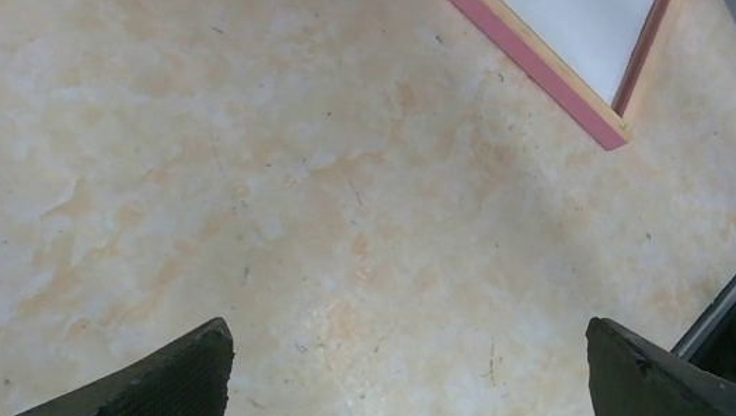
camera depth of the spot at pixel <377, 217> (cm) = 38.3
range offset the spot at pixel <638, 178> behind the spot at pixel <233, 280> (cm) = 16.7
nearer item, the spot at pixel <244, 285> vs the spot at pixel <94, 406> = spot at pixel <94, 406>
